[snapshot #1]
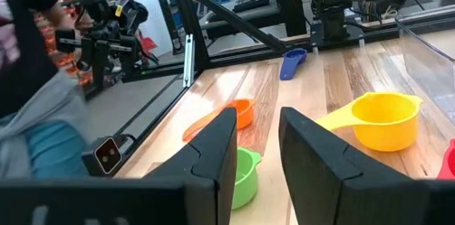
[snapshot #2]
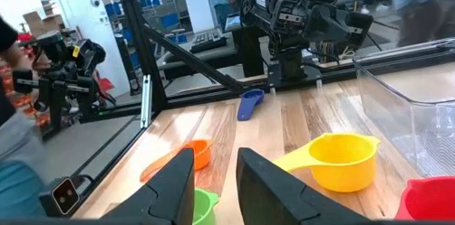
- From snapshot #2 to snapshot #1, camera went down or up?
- Down
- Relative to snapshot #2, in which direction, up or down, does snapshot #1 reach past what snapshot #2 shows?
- Down
